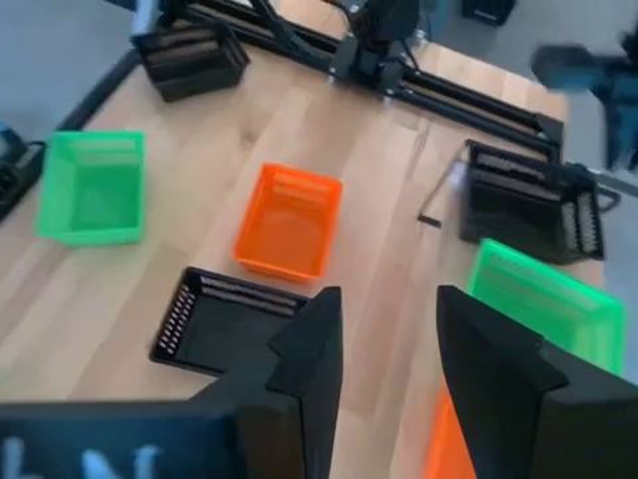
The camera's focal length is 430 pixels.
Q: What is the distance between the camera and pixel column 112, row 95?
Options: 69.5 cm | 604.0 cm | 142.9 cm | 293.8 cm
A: 69.5 cm
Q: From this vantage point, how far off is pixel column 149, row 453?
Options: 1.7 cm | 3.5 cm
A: 3.5 cm
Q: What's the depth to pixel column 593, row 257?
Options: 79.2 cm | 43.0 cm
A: 43.0 cm
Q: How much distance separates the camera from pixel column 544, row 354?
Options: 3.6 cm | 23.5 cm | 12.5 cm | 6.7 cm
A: 6.7 cm
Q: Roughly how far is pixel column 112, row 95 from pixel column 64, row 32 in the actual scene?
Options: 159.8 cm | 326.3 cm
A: 159.8 cm
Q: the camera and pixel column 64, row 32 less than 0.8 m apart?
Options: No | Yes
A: No
